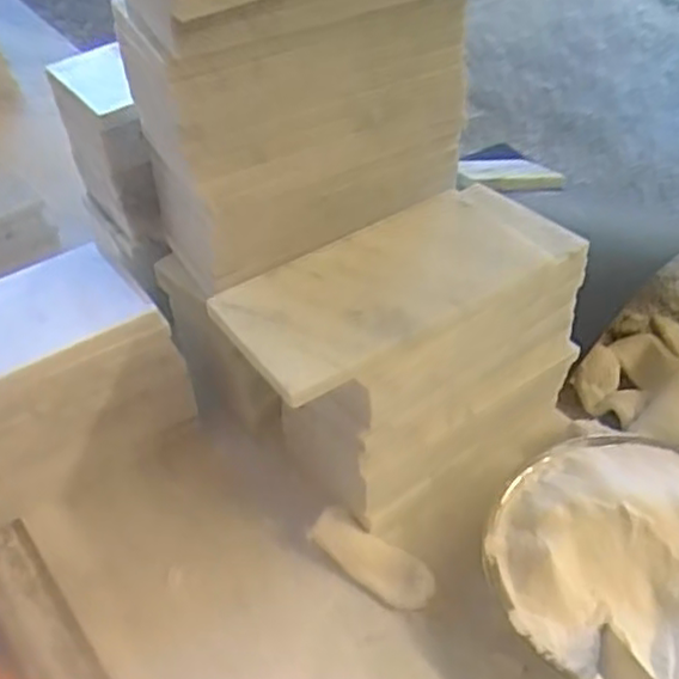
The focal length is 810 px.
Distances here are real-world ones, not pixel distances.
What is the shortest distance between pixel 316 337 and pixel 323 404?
0.045 metres

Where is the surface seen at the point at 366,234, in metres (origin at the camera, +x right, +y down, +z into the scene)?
(0.013, -0.053, 0.424)

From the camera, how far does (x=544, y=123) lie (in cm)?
76.5

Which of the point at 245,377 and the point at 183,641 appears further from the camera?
the point at 245,377

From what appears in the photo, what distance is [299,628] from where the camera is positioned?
40.0 cm

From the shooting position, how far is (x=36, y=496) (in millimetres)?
454

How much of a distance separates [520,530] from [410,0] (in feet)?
0.839

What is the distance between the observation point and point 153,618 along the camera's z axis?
1.346 ft

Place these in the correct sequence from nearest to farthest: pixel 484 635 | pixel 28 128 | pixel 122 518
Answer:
pixel 484 635
pixel 122 518
pixel 28 128

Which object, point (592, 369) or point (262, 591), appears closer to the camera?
point (262, 591)

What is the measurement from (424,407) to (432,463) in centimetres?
4.9

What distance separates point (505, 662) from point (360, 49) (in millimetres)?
302

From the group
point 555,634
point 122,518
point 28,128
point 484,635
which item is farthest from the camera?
point 28,128

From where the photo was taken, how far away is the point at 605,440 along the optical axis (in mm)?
445

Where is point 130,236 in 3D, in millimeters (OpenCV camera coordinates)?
(-131, -64, 509)

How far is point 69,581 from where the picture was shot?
0.430 metres

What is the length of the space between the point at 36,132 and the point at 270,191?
16.53 inches

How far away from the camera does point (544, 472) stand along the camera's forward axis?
1.402 feet

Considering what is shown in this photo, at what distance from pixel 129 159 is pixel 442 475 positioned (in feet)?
0.834

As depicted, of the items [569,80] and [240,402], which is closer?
[240,402]

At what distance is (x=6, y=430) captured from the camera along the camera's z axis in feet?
1.361

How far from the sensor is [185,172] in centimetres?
39.6

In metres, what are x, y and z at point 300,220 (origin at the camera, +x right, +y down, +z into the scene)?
(-0.021, -0.062, 0.437)
